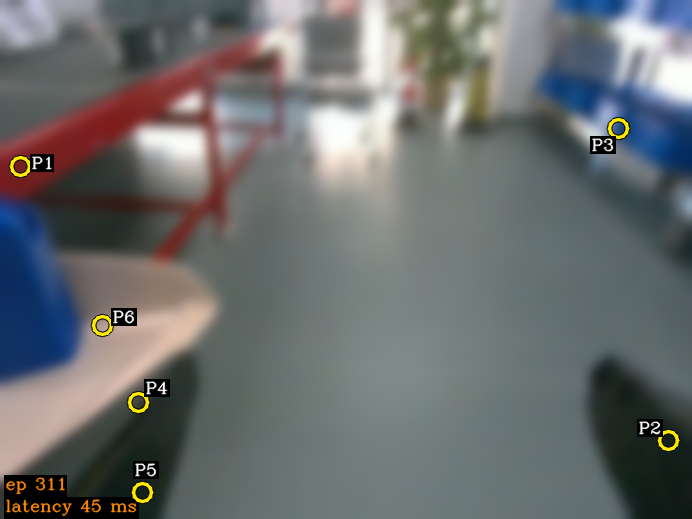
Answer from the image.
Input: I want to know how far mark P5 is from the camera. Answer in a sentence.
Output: Mark P5 sits about 78 mm away.
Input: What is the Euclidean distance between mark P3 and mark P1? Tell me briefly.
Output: About 2916 mm.
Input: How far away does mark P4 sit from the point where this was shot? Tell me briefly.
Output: Close to 79 mm.
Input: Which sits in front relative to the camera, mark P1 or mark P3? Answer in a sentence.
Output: That would be mark P1.
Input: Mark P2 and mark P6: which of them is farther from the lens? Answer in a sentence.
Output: Mark P6 is more distant.
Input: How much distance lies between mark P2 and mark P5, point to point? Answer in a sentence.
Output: My estimate is 86 mm.
